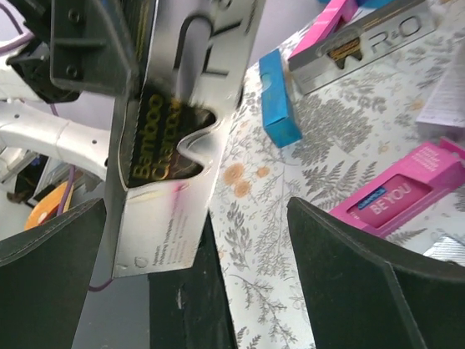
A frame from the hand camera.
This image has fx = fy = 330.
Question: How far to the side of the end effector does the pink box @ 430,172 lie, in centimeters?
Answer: 21.1 centimeters right.

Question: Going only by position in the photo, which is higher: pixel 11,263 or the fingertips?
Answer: The fingertips.

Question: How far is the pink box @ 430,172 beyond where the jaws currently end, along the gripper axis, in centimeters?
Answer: 10.2 centimeters.

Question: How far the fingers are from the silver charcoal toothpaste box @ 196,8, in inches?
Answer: 3.2 inches.

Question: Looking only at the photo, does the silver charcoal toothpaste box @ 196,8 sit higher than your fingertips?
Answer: Yes.

